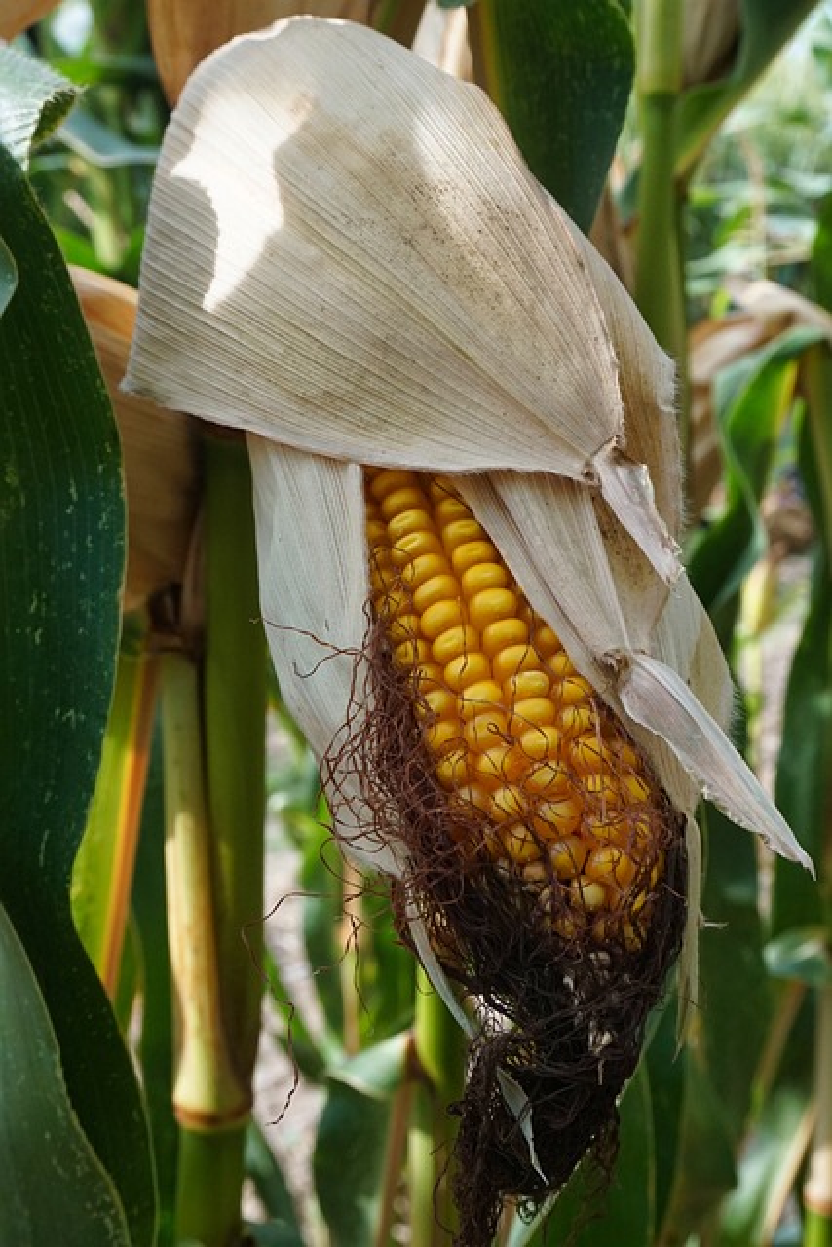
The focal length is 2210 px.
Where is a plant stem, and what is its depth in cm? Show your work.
Location: (238, 745)
Endpoints: (226, 441), (244, 1084)
Span in pixels = sqrt((244 - 226)^2 + (1084 - 441)^2) = 643 px
Real span: about 17.7 cm
Distance from the camera = focal length * real span / span in pixels = 2210 * 17.7 / 643 = 60.8 cm
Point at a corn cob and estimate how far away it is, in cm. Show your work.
Location: (511, 716)
Endpoints: (375, 470), (636, 945)
Span in pixels = sqrt((636 - 375)^2 + (945 - 470)^2) = 542 px
Real span: about 11.7 cm
Distance from the camera = focal length * real span / span in pixels = 2210 * 11.7 / 542 = 47.7 cm
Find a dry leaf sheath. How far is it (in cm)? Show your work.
Location: (529, 536)
Endpoints: (304, 20), (606, 1160)
Span in pixels = sqrt((606 - 304)^2 + (1160 - 20)^2) = 1179 px
Real span: about 26.5 cm
Distance from the camera = focal length * real span / span in pixels = 2210 * 26.5 / 1179 = 49.7 cm
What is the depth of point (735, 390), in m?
0.80
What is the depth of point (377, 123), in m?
0.51
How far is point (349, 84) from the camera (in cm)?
52.1
